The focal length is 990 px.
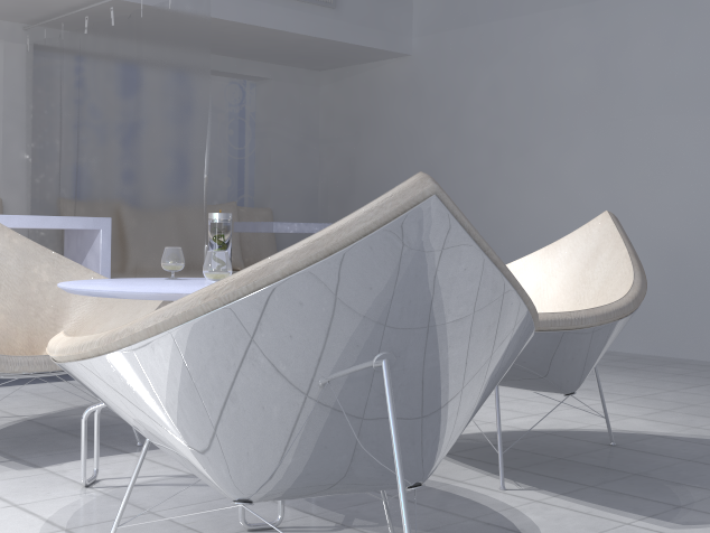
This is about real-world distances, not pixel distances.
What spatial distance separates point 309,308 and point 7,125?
204 inches

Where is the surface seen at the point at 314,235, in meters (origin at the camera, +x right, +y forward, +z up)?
(-0.06, 1.48, 0.05)

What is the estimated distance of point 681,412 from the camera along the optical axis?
3.97 metres

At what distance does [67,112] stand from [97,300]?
107 inches

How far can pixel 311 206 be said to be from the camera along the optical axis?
7.95m

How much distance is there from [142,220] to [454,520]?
3.21m

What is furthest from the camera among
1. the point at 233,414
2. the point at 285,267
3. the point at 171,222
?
the point at 171,222

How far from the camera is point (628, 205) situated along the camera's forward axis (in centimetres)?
604

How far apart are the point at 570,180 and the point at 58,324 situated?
12.8 feet

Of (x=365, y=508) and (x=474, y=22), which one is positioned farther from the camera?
(x=474, y=22)

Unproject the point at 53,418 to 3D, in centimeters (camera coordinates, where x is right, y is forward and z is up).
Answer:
(-108, 350, -54)

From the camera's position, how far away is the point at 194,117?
486 centimetres

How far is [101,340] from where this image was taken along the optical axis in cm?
156

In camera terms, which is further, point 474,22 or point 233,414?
point 474,22

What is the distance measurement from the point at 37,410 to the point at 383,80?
4.51 metres

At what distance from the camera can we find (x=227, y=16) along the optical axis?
6.08m

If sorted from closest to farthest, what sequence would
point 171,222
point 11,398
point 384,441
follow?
point 384,441 → point 11,398 → point 171,222

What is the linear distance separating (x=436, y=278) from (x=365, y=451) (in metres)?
0.35

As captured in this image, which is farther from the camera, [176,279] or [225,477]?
[176,279]

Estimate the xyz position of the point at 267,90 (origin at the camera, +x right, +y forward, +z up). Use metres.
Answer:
(-0.68, 7.67, 1.37)

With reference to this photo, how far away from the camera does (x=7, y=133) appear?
6125 mm

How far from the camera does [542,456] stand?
3.11 metres

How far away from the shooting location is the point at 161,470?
2767mm
